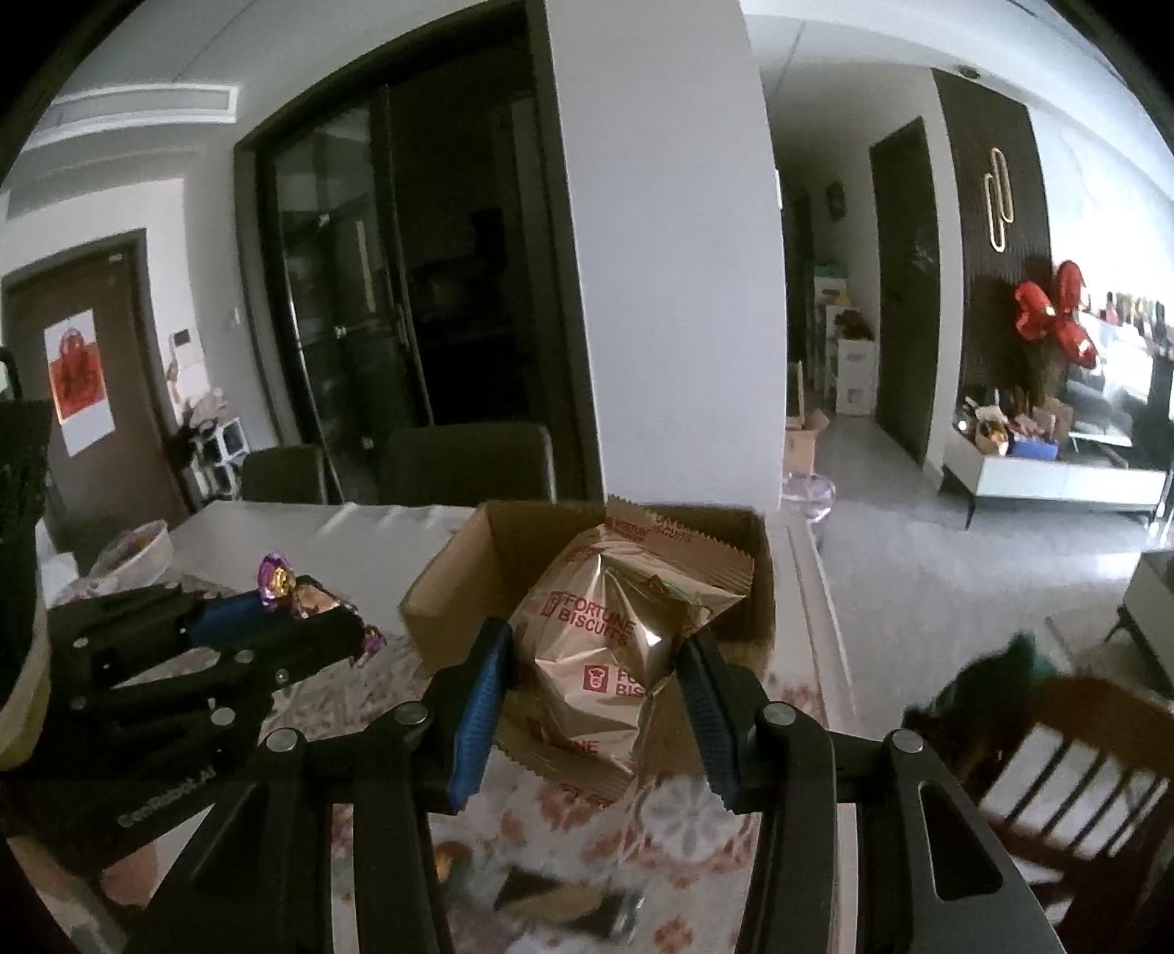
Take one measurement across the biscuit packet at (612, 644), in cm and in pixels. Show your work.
True size ≈ 4.1 cm
Opposite edges: (529, 592), (666, 678)
Apparent size = √((666 - 529)² + (678 - 592)²) = 162 px
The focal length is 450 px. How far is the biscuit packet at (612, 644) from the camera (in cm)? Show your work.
Distance from the camera = focal length · true size / apparent size = 450 · 4.1 / 162 = 11.4 cm
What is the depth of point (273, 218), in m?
1.311
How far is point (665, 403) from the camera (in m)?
1.338
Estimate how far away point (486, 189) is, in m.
1.275
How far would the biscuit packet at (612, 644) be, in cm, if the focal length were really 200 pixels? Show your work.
Distance from the camera = focal length · true size / apparent size = 200 · 4.1 / 162 = 5.1 cm
